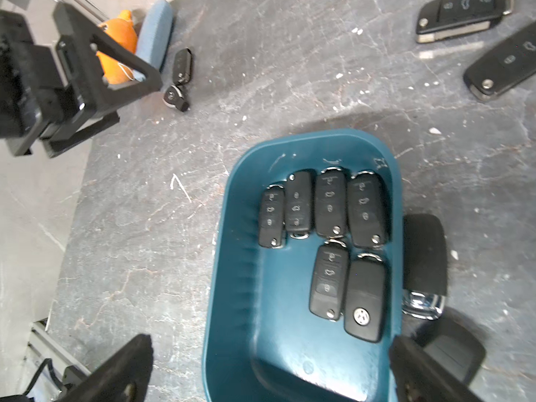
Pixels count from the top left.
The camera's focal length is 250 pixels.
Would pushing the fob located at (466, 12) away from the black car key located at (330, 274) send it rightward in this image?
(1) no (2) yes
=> (2)
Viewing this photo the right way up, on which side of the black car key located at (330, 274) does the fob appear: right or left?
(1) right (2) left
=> (1)
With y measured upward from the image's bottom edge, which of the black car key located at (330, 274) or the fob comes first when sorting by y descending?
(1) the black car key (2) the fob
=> (2)
